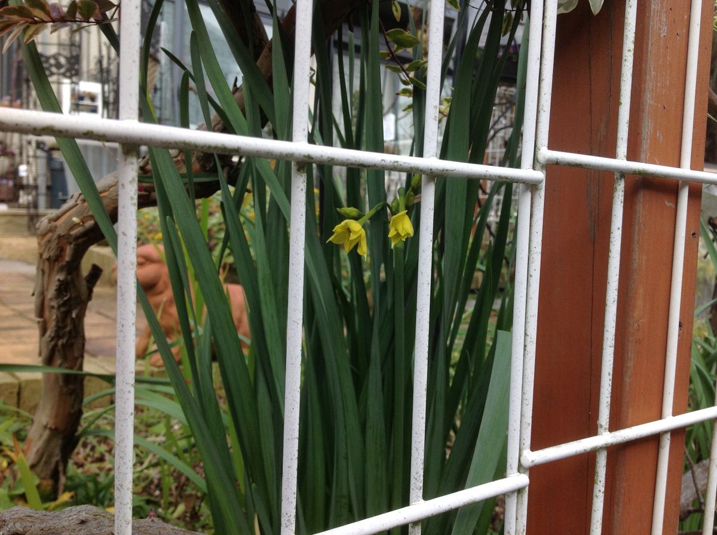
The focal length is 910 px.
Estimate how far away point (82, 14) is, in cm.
111.1
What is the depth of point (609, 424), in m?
1.25
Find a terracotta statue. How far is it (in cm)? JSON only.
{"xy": [165, 300], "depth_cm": 215.1}
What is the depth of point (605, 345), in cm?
121.9
